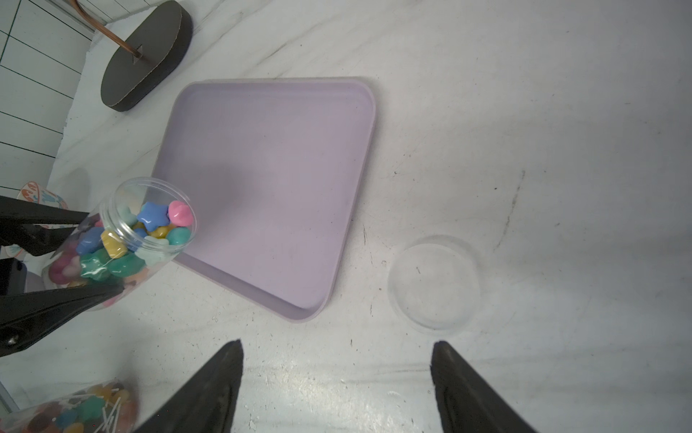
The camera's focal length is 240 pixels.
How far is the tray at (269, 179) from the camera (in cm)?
25.9
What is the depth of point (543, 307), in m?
0.16
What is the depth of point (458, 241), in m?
0.19
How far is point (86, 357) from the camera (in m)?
0.36
